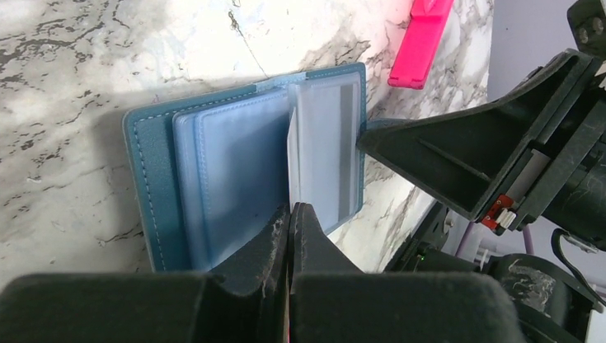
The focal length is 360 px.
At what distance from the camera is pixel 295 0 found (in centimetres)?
16.8

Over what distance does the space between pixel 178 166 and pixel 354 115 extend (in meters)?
0.119

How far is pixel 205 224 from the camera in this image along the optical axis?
142mm

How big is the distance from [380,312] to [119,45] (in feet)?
0.387

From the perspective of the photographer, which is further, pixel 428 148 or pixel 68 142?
pixel 428 148

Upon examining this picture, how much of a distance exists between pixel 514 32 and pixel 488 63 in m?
0.052

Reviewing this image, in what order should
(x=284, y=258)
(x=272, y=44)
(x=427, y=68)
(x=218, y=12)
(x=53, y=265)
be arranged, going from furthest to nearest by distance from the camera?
(x=427, y=68)
(x=272, y=44)
(x=218, y=12)
(x=53, y=265)
(x=284, y=258)

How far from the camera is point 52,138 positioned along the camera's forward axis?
0.106m

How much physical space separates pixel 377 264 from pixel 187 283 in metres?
0.304

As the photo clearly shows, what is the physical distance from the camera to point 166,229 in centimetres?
13.0

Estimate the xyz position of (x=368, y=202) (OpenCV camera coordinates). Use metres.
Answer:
(0.051, 0.024, 0.276)

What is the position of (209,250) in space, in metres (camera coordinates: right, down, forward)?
(-0.038, 0.032, 0.147)

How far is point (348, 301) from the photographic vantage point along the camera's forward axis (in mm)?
33

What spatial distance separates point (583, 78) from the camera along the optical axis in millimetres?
170

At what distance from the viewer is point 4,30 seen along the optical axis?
93mm

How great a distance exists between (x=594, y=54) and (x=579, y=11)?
0.028m

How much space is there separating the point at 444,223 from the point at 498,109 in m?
0.264

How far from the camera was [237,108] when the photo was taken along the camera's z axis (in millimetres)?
143

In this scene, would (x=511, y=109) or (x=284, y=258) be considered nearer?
(x=284, y=258)

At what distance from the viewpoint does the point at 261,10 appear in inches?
6.08

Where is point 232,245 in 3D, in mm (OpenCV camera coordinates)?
(-30, 32, 157)

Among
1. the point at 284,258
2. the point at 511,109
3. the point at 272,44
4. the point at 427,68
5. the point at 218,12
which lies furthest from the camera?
the point at 427,68
